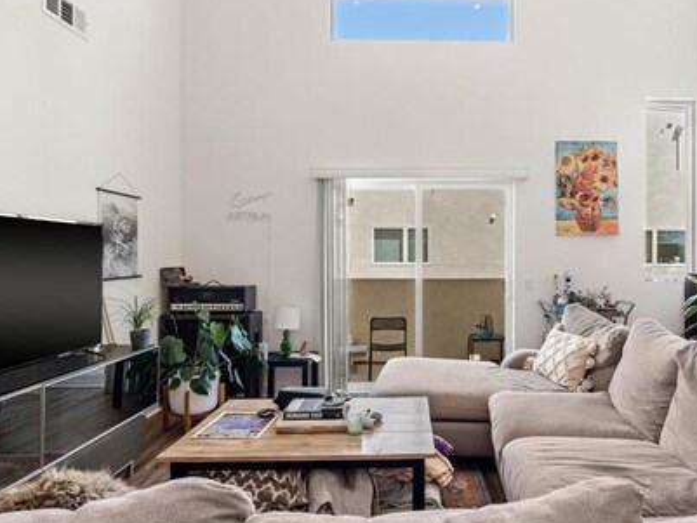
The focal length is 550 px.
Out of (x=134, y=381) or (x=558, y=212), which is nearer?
(x=134, y=381)

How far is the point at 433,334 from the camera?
526cm

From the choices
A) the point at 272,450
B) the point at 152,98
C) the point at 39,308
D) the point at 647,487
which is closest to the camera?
the point at 647,487

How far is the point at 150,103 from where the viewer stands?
4.69 metres

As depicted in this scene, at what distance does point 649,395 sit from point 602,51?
12.1 feet

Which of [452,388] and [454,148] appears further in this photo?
[454,148]

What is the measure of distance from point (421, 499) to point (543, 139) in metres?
3.74

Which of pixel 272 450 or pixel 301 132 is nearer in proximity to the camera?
pixel 272 450

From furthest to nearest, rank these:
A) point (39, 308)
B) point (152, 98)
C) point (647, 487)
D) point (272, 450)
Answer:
point (152, 98) > point (39, 308) > point (272, 450) > point (647, 487)

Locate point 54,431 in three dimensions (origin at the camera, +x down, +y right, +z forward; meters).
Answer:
(0.76, -1.29, 2.72)

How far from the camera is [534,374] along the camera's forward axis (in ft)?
11.6

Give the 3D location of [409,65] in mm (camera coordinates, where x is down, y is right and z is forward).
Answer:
(-1818, 577, 5013)

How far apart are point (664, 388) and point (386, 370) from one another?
184 cm

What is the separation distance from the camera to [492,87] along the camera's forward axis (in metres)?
4.92

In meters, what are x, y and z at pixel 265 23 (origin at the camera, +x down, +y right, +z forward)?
(-2.19, -0.74, 5.16)

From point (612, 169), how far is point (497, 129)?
1145mm

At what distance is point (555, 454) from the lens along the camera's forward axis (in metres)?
2.15

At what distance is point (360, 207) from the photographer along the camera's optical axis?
17.6 ft

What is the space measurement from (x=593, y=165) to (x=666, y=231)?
1.02m

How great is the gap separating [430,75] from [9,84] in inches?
127

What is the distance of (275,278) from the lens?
17.2 feet

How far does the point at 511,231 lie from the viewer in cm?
503

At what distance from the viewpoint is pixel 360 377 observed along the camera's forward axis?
5.45 metres
